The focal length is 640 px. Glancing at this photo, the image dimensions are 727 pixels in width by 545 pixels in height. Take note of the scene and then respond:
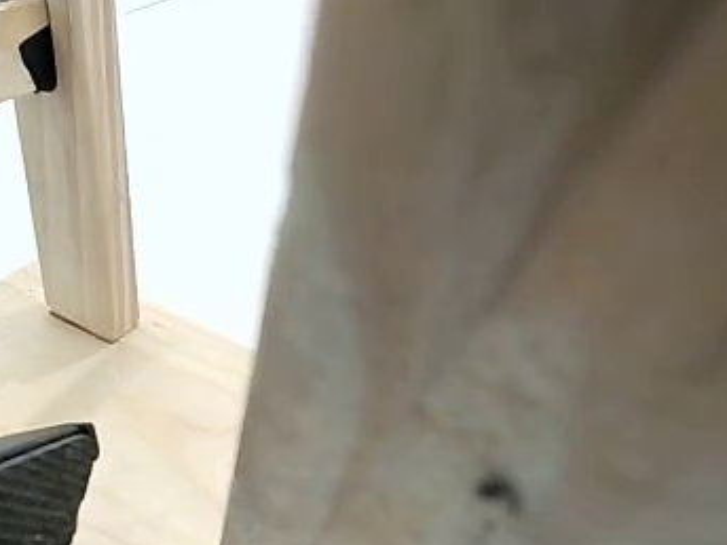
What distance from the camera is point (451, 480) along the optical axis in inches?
2.59

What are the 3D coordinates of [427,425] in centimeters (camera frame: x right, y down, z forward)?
(0.7, 1.5, 6.4)

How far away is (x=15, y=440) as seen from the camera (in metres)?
0.075

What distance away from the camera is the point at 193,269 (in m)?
0.352

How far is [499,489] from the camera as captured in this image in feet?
0.207

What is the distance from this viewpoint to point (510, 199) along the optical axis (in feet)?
0.169

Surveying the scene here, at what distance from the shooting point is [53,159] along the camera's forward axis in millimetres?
228

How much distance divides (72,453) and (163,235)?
0.303 m

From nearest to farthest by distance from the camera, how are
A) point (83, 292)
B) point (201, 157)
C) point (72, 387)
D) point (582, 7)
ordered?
point (582, 7) → point (72, 387) → point (83, 292) → point (201, 157)

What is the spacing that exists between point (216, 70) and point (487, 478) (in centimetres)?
55.6

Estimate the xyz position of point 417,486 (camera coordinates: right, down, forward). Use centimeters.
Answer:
(0.6, 2.4, 6.9)

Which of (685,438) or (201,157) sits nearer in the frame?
(685,438)

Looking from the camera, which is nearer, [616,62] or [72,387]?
[616,62]

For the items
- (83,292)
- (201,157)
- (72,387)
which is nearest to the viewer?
(72,387)

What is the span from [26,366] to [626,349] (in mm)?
217

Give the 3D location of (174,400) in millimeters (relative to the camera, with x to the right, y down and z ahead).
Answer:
(-73, 49, 238)

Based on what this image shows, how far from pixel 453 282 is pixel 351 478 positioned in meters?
0.030

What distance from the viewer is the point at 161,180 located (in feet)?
1.378

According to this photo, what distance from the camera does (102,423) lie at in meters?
0.206

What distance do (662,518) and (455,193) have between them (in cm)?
3.3

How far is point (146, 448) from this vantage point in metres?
0.208

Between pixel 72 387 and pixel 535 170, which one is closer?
pixel 535 170
